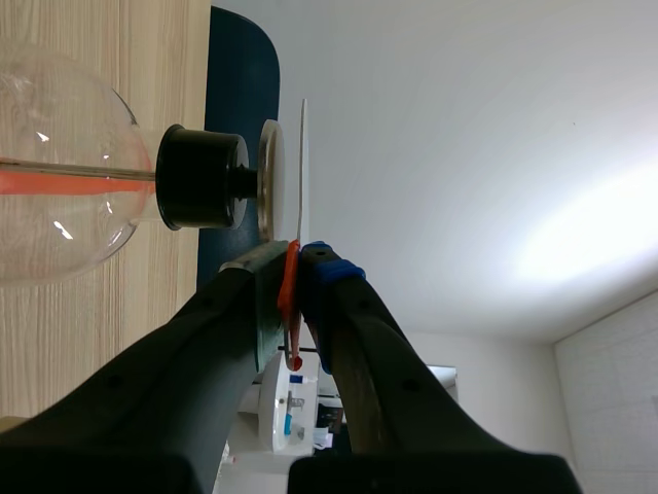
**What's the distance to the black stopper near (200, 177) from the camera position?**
13.6 cm

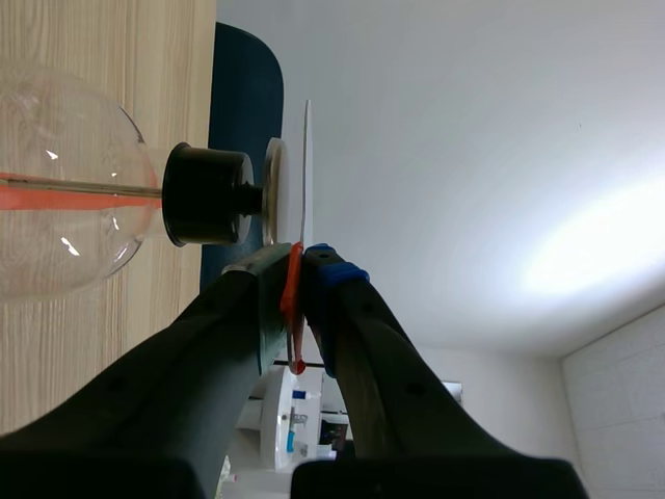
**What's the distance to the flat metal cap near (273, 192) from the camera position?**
15.2 cm

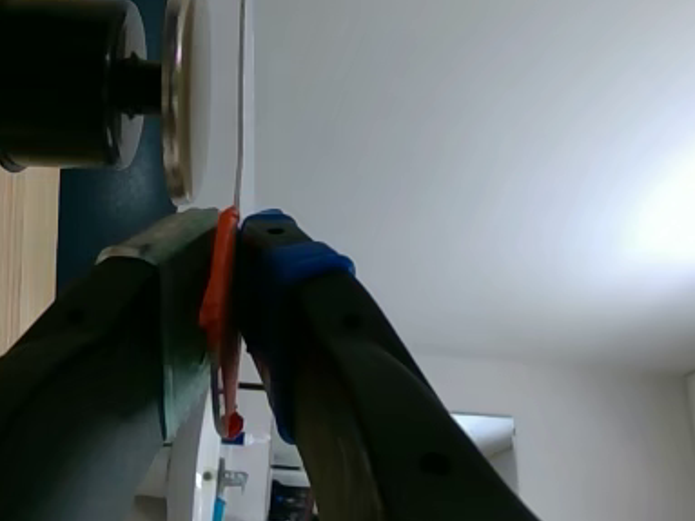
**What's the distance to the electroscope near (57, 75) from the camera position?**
12.8 cm

